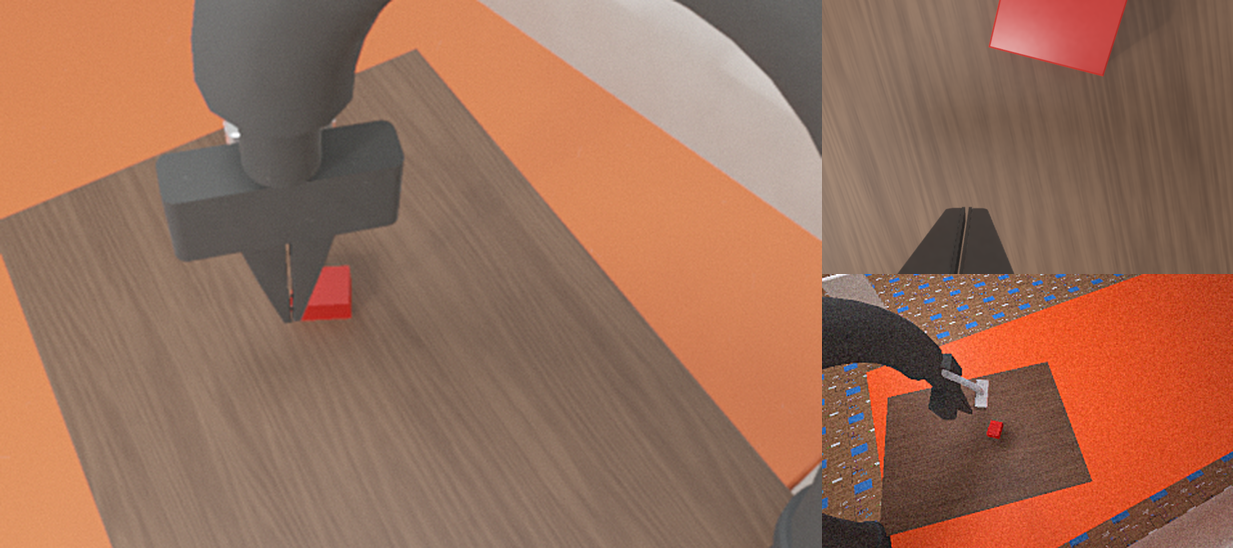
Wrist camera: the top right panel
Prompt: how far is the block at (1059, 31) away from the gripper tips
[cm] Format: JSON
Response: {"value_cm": 7.4}

